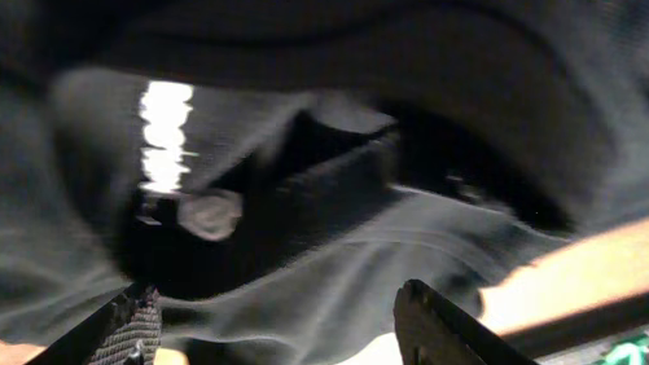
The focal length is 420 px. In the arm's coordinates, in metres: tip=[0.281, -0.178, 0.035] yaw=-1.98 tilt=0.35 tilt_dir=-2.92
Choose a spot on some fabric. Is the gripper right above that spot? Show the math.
Fabric: at (487, 34)
Where the gripper would land: (250, 187)
Offset right in the picture ≈ 0.058 m
Offset up in the picture ≈ 0.044 m
Picture right, in the arm's axes = (cos(yaw), sin(yaw)) = (cos(-1.98), sin(-1.98)) = (-0.398, -0.917)
Picture up, in the arm's axes = (-sin(yaw), cos(yaw)) = (0.917, -0.398)
Move = offset right × picture right + offset up × picture up = 0.058 × (-0.398, -0.917) + 0.044 × (0.917, -0.398) = (0.017, -0.071) m
Target = tip + move = (0.281, -0.178) + (0.017, -0.071) = (0.298, -0.249) m
Distance to move = √(0.017² + (-0.071)²) = 0.073 m
Lined up (within 0.02 m)? 0.073 ≥ 0.02, so no
